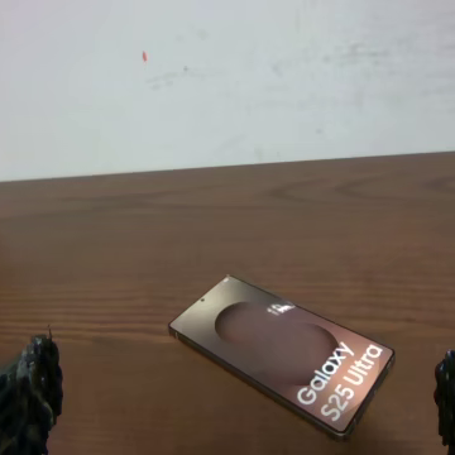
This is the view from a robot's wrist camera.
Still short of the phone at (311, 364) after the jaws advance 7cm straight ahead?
Yes
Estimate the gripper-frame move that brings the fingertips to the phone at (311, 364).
Right by 3.8cm, down by 13.8cm, forward by 14.3cm
